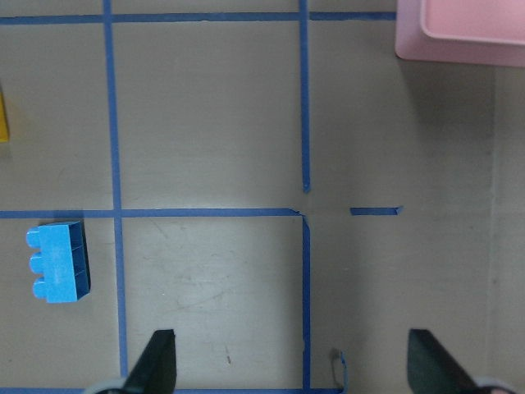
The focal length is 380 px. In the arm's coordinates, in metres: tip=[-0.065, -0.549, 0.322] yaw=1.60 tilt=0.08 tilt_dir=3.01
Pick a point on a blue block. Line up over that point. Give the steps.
Blue block: pixel (59, 260)
Where the gripper would land: (273, 235)
Gap right in the image: about -0.260 m
Gap up in the image: about -0.021 m
Image right, in the arm's axes = (cos(yaw), sin(yaw)) = (cos(1.60), sin(1.60)) = (-0.029, 1.000)
Image up, in the arm's axes = (-sin(yaw), cos(yaw)) = (-1.000, -0.029)
Move = gap right * image right + gap up * image up = -0.260 * (-0.029, 1.000) + (-0.021) * (-1.000, -0.029) = (0.029, -0.259) m
Target = tip + move = (-0.065, -0.549) + (0.029, -0.259) = (-0.036, -0.808) m
Distance to move = sqrt(0.029^2 + (-0.259)^2) = 0.261 m
Lined up already (within 0.02 m)? 0.261 >= 0.02, so no
